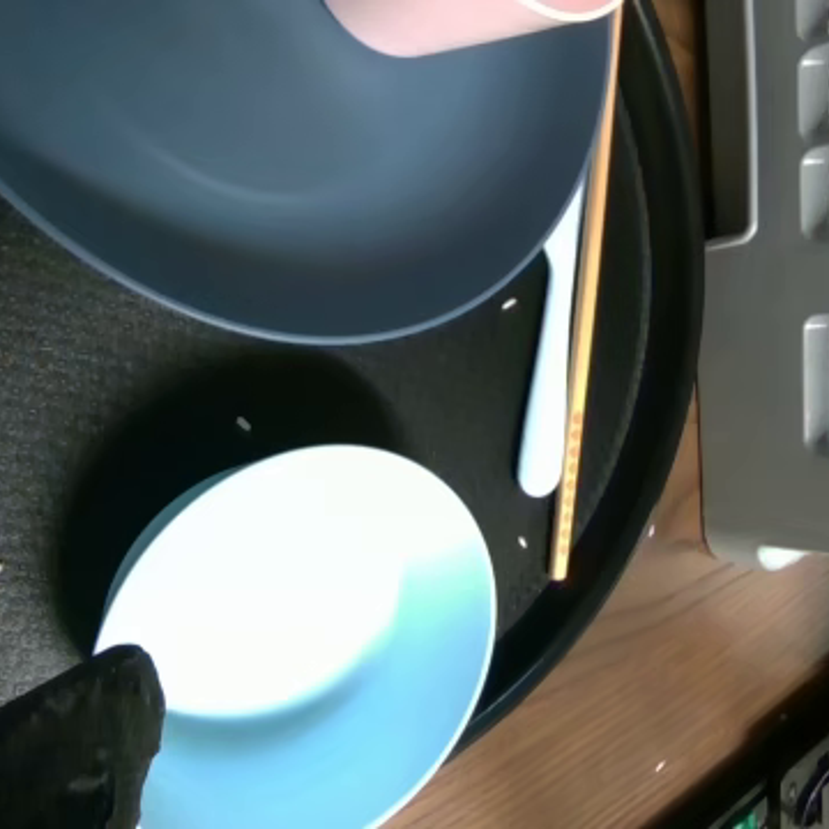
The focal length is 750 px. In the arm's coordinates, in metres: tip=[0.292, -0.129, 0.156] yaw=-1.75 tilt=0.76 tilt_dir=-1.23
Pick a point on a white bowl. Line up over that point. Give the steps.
White bowl: at (302, 595)
Spot straight below the gripper: (205, 506)
Gap right in the image ≈ 0.043 m
Gap up in the image ≈ -0.044 m
Image right, in the arm's axes = (cos(yaw), sin(yaw)) = (cos(-1.75), sin(-1.75)) = (-0.178, -0.984)
Image up, in the arm's axes = (-sin(yaw), cos(yaw)) = (0.984, -0.178)
Move = gap right · image right + gap up · image up = 0.043 · (-0.178, -0.984) + (-0.044) · (0.984, -0.178) = (-0.051, -0.034) m
Target = tip + move = (0.292, -0.129) + (-0.051, -0.034) = (0.241, -0.163) m
Length of the move = √((-0.051)² + (-0.034)²) = 0.061 m
Lined up before the move (within 0.02 m)? 0.061 ≥ 0.02, so no
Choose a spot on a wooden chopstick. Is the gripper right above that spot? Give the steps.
Wooden chopstick: at (588, 286)
Spot straight below the gripper: (205, 506)
Gap right in the image ≈ 0.163 m
Gap up in the image ≈ 0.063 m
Image right, in the arm's axes = (cos(yaw), sin(yaw)) = (cos(-1.75), sin(-1.75)) = (-0.178, -0.984)
Image up, in the arm's axes = (-sin(yaw), cos(yaw)) = (0.984, -0.178)
Move = gap right · image right + gap up · image up = 0.163 · (-0.178, -0.984) + 0.063 · (0.984, -0.178) = (0.033, -0.172) m
Target = tip + move = (0.292, -0.129) + (0.033, -0.172) = (0.325, -0.301) m
Length of the move = √(0.033² + (-0.172)²) = 0.175 m
Lined up (within 0.02 m)? 0.175 ≥ 0.02, so no
